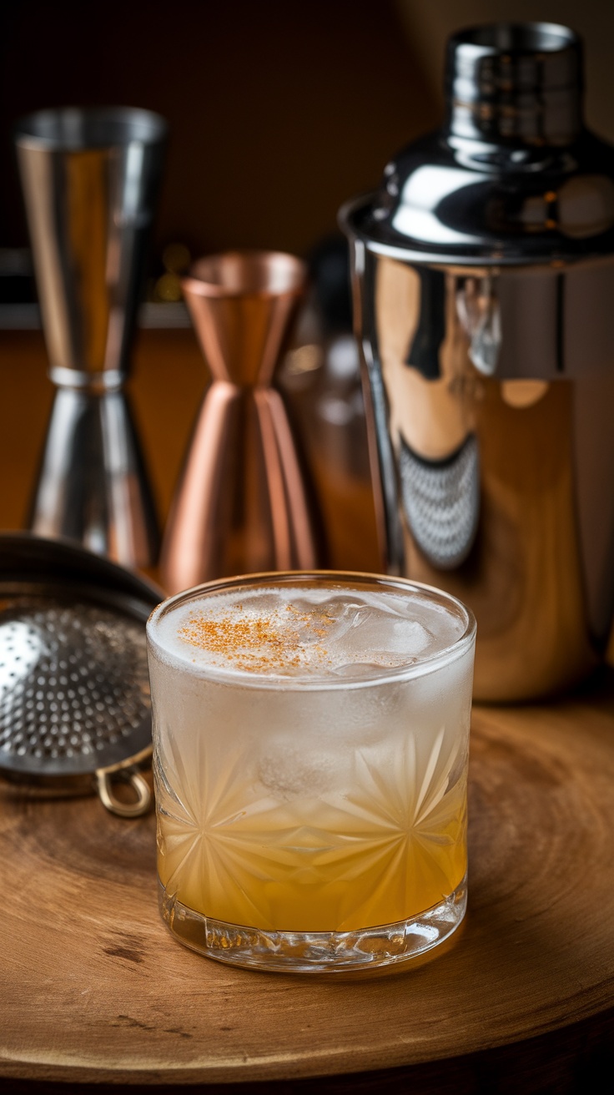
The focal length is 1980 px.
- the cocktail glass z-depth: 45.3 cm.
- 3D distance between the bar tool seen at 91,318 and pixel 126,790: 21.0 cm.
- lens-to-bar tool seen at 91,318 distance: 70.3 cm.
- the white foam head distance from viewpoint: 48.4 cm.
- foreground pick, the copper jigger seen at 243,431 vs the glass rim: The glass rim.
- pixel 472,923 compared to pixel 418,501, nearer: Pixel 472,923.
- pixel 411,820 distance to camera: 46.6 cm.
